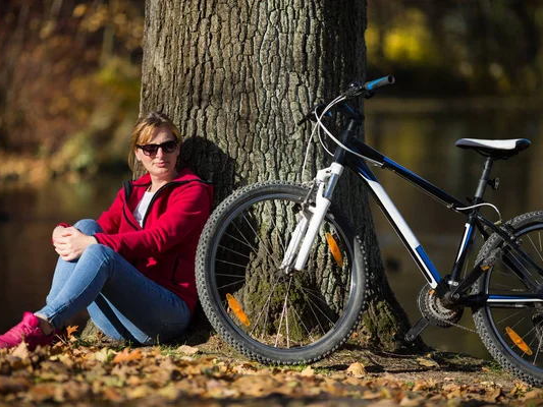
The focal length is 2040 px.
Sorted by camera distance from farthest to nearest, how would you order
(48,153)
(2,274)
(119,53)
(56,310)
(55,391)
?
(119,53) > (48,153) > (2,274) > (56,310) > (55,391)

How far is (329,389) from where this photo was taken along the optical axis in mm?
8148

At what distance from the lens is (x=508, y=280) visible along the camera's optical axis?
10223 millimetres

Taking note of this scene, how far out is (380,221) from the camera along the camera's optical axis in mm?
24496

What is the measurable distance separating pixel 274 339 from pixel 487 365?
1246 mm

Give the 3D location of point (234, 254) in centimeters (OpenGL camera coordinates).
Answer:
(-19, -27, -1063)

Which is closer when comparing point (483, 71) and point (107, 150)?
point (107, 150)

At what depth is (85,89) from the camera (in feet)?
108

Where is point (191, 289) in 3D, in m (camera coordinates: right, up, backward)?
(-0.40, -0.43, -10.22)

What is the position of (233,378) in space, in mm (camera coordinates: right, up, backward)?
(-156, -723, -8438)

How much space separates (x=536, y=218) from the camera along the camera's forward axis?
998cm

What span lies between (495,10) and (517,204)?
50006 millimetres

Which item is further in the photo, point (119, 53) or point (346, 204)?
point (119, 53)

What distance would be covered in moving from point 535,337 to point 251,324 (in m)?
1.43

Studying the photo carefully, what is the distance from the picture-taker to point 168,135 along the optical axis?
1027 cm

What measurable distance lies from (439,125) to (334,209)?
1731 inches

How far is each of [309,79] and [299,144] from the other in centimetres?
35

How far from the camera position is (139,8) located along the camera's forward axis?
4932 centimetres

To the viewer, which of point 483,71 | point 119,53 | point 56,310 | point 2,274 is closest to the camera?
point 56,310

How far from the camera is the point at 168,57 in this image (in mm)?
10932

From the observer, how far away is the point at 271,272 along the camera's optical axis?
34.4 ft

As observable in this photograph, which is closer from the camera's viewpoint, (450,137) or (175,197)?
(175,197)

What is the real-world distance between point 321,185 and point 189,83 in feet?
4.87
